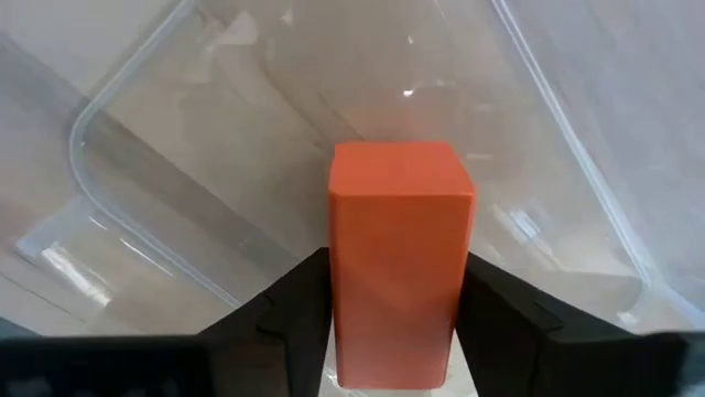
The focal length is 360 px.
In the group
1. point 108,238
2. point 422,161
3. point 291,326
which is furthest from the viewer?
point 108,238

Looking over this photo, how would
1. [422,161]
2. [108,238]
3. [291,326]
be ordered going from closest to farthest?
[291,326], [422,161], [108,238]

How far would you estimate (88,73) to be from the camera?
3.55 inches

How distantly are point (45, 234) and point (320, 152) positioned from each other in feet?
0.304

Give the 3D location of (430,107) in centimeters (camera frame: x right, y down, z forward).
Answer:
(1.9, -2.5, 9.8)

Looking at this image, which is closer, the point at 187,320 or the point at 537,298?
the point at 537,298

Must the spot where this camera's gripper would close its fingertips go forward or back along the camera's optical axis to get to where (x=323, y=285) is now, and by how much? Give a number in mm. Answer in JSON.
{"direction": "back", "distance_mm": 24}

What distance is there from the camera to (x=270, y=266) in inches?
4.80

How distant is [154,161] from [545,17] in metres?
0.111

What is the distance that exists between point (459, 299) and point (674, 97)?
0.083 metres

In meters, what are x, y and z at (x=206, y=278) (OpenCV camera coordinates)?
(-0.053, 0.028, 0.123)

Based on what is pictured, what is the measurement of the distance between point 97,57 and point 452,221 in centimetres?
9.5

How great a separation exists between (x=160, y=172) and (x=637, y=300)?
0.175m

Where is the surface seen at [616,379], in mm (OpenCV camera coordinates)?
(33, 23, 46)

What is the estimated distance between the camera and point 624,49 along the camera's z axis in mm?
92

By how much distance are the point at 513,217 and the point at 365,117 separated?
0.193ft

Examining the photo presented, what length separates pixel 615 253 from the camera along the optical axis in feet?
0.410

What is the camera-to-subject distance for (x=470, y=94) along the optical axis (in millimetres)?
96

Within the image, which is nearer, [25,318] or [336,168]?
[336,168]

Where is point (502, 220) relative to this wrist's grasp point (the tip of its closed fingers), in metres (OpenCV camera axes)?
(0.036, -0.012, 0.007)

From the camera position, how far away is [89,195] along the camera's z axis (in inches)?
4.20

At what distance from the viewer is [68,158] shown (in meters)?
0.101

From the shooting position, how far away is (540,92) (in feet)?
0.317

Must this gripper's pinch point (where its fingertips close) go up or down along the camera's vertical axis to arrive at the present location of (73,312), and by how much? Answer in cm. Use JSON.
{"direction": "down", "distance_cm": 2.3}

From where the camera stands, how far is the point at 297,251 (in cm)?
11.9

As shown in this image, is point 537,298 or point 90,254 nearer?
point 537,298

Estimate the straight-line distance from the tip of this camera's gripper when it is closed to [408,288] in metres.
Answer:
0.028
